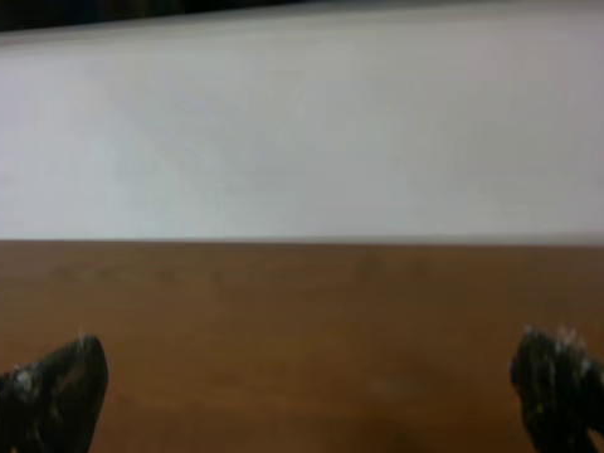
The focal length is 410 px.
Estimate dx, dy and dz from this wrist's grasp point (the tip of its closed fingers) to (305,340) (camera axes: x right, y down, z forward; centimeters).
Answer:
(0.5, 11.8, 45.2)

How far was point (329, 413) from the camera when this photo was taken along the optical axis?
1.495 feet

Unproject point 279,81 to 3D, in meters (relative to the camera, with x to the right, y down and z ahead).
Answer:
(-0.033, -0.217, 0.608)

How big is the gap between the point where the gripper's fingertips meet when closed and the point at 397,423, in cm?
40.0

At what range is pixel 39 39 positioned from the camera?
0.627m

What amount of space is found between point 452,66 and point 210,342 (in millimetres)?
510

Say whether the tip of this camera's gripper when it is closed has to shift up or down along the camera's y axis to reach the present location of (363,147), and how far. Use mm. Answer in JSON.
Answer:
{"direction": "up", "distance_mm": 159}

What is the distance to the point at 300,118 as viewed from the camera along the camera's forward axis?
63.4 cm

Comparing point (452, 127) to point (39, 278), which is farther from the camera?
point (39, 278)

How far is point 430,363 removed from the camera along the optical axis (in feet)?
1.640

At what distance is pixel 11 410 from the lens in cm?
7.0

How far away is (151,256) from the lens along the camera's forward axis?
749 millimetres

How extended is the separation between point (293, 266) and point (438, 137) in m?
0.306

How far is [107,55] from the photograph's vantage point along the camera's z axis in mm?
621

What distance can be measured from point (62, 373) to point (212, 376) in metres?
0.463

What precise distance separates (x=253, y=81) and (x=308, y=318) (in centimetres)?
36.1

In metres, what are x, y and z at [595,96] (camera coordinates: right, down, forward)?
(0.411, -0.182, 0.564)

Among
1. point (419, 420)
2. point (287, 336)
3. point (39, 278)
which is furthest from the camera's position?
point (39, 278)

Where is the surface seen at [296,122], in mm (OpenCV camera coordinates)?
(-9, -162, 638)

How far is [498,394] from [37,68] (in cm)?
80.3

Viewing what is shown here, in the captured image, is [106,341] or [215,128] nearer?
[106,341]

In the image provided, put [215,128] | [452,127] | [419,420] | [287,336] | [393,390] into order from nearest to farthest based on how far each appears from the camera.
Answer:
1. [419,420]
2. [393,390]
3. [287,336]
4. [452,127]
5. [215,128]

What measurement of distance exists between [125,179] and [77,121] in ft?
0.395

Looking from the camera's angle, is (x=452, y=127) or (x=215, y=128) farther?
(x=215, y=128)

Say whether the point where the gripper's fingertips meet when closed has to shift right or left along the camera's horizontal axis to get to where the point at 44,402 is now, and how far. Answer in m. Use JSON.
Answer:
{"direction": "left", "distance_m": 0.049}

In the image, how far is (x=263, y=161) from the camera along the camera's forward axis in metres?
0.678

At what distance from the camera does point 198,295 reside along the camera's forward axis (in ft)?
2.116
